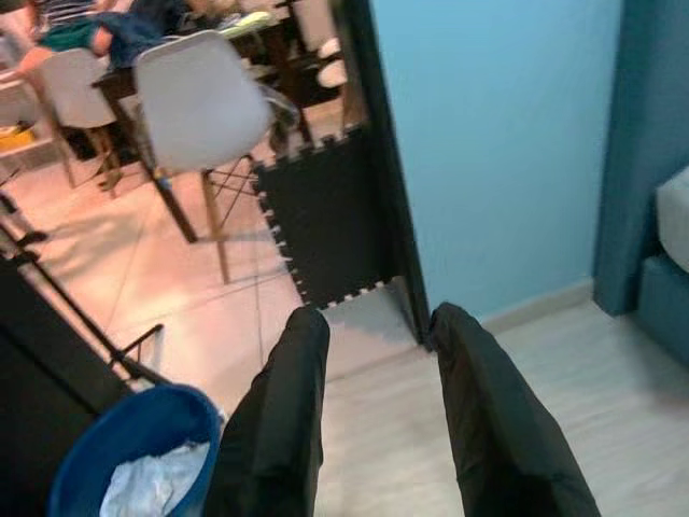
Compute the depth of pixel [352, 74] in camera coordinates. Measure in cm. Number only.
74.7
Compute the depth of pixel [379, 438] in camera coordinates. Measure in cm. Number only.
91.1
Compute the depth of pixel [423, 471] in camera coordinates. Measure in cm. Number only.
83.9
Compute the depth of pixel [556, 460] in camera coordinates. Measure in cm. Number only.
6.0
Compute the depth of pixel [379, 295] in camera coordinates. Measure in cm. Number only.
125.7
